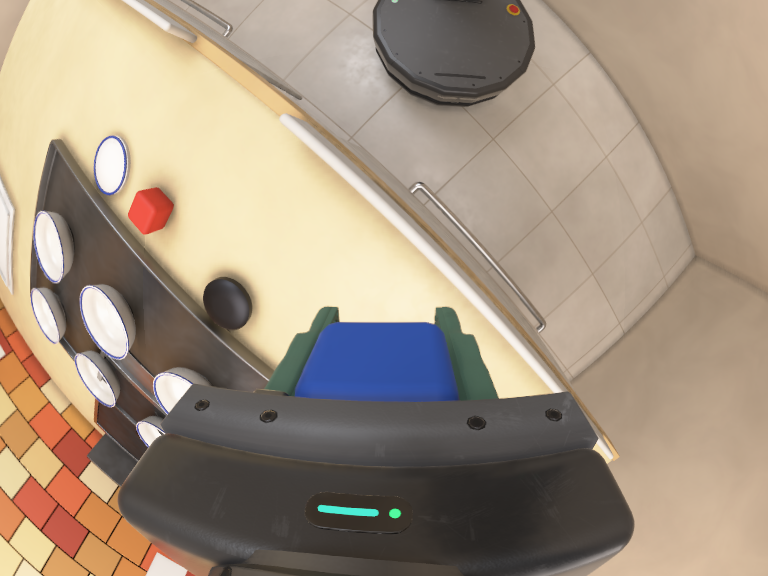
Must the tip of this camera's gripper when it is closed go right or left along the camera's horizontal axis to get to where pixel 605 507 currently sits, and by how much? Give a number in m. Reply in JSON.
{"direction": "right", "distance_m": 0.041}

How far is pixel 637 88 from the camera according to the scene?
30.84 inches

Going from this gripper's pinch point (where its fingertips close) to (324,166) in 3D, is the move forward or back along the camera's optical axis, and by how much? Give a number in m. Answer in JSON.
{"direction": "forward", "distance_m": 0.175}

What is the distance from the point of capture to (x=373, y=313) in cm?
40.6

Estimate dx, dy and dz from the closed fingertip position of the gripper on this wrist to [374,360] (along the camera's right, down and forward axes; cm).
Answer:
(-0.4, 0.3, -7.0)

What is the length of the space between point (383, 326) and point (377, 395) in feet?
0.121

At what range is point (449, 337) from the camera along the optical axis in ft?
0.420

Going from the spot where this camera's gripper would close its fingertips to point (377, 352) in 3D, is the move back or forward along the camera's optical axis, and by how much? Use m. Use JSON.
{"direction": "back", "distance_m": 0.066}

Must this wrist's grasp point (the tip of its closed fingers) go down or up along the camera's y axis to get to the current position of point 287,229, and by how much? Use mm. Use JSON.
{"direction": "up", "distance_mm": 93}

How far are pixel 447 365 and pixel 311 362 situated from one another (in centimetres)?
4.3

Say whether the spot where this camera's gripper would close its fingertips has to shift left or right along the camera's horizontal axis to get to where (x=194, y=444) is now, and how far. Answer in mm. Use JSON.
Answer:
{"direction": "left", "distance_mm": 46}

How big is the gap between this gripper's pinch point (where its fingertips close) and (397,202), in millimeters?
217

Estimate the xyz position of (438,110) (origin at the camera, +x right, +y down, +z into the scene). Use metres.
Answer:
(0.213, -0.693, 1.047)

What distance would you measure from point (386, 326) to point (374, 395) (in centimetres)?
3.7

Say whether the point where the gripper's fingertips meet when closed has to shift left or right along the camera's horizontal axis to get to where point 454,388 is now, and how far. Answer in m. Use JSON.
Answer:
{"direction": "right", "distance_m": 0.019}

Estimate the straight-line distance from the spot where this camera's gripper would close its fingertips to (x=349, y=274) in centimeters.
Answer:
23.2

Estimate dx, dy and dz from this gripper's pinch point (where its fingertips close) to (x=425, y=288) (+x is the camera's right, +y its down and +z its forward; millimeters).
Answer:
(51, -18, 225)

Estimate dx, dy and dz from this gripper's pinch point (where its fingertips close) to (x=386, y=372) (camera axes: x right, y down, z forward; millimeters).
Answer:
(-1, 6, -76)

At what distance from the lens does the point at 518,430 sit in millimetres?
61

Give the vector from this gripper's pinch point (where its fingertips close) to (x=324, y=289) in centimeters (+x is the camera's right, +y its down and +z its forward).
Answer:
(-8.0, -1.7, 23.4)
